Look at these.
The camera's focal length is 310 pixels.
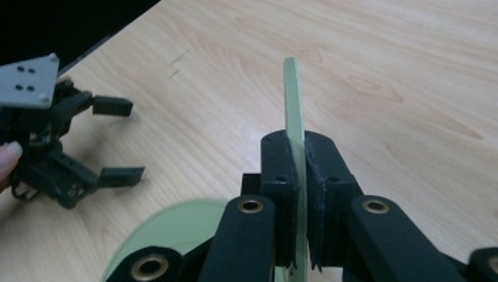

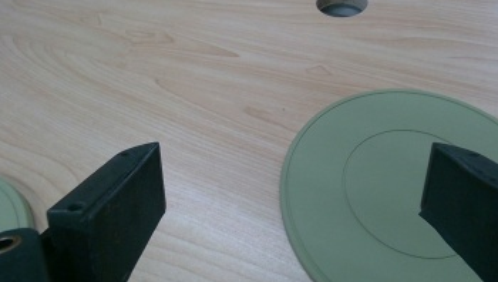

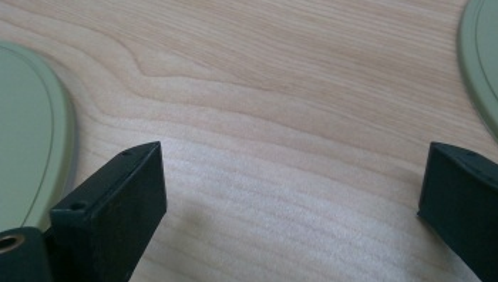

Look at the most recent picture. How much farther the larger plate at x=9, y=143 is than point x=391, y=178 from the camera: 22 millimeters.
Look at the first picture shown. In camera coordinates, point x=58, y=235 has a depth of 321 millimeters.
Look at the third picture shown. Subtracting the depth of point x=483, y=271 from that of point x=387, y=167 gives 41 millimeters.
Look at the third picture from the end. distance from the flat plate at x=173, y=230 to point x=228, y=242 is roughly 233 millimeters
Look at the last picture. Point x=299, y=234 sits 101 millimeters from the camera.
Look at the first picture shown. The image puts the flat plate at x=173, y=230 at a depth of 277 millimeters.
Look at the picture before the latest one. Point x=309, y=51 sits 263 millimeters from the camera.
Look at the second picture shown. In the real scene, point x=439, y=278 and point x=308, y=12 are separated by 245 millimeters, point to point.
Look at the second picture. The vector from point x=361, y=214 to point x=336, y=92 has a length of 100 millimeters.
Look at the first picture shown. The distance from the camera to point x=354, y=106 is 296 millimeters.
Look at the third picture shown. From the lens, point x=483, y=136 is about 105 millimeters away.
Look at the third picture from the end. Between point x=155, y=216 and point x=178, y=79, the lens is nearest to point x=155, y=216.
